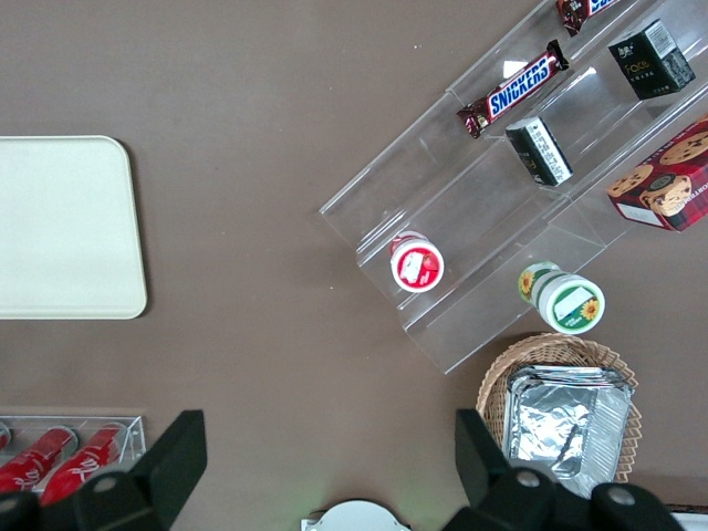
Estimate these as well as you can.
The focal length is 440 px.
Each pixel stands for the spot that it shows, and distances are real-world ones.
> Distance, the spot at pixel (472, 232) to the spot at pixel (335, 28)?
12 inches
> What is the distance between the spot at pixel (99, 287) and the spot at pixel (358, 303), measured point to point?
15 inches
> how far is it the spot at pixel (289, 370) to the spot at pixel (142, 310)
9 inches
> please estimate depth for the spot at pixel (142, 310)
25 inches
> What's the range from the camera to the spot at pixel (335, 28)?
21 inches
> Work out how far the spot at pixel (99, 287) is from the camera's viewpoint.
25 inches
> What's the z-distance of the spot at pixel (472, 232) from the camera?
24 inches
